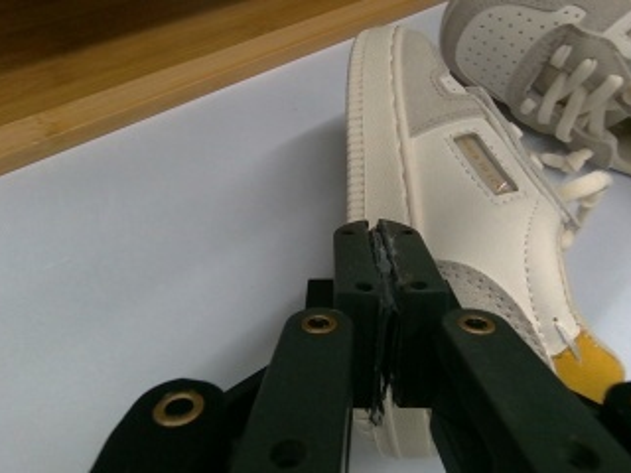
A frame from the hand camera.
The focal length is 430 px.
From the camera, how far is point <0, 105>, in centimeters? 22.2 centimeters
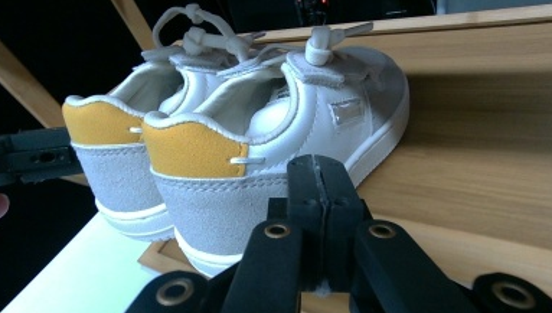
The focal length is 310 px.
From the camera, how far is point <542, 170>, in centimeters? 12.9 centimeters
